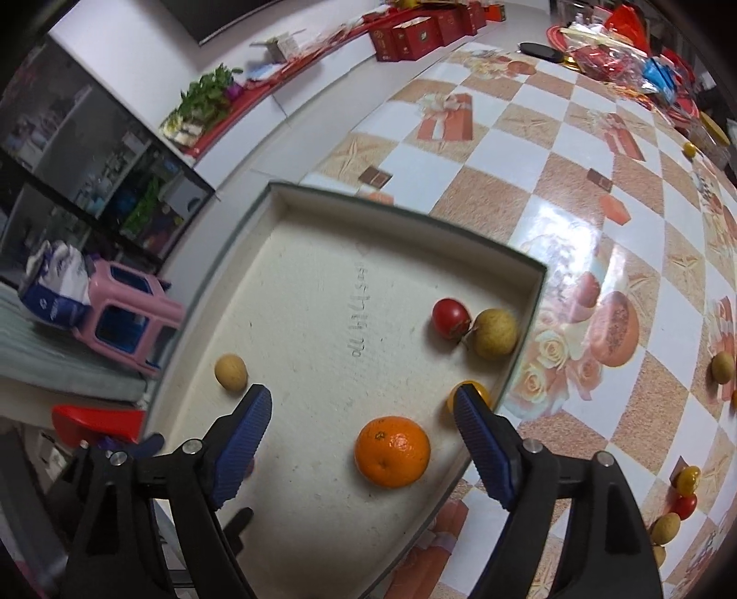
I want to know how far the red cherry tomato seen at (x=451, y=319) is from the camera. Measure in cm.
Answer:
15 cm.
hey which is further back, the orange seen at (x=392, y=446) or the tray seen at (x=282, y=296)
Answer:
The tray.
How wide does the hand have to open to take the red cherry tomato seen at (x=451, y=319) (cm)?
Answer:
2 cm.
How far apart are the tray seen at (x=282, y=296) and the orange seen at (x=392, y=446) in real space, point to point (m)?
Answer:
0.13 m.
